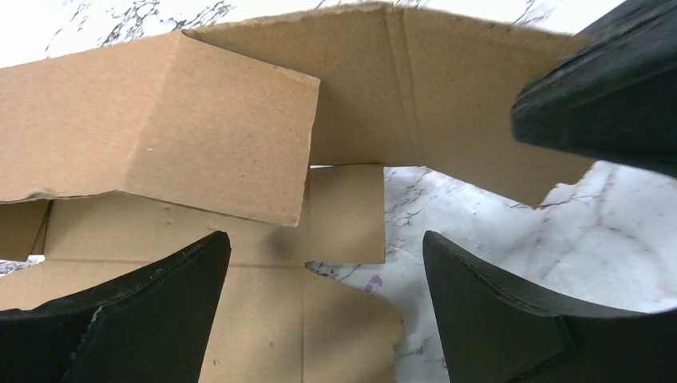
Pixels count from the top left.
From the lens, the box seen at [199, 136] is about 83 mm away.
From the lens, point [112, 329] is about 72 mm away.
From the lens, point [314, 262] is about 176 mm away.
